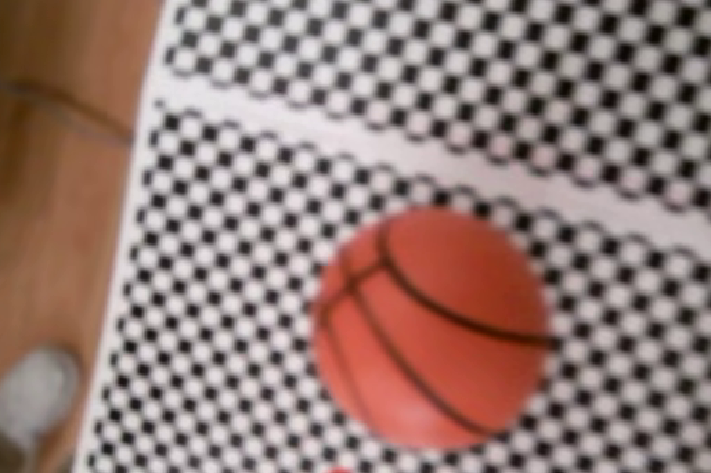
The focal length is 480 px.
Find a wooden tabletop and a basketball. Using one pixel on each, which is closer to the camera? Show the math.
Wooden tabletop: pixel (57, 188), depth ≈ 93.2 cm
Basketball: pixel (430, 328), depth ≈ 10.1 cm
Compare the depths: 10.1 < 93.2
Closer: basketball
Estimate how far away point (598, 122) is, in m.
0.148
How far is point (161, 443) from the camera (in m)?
0.181
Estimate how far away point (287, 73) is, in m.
0.158
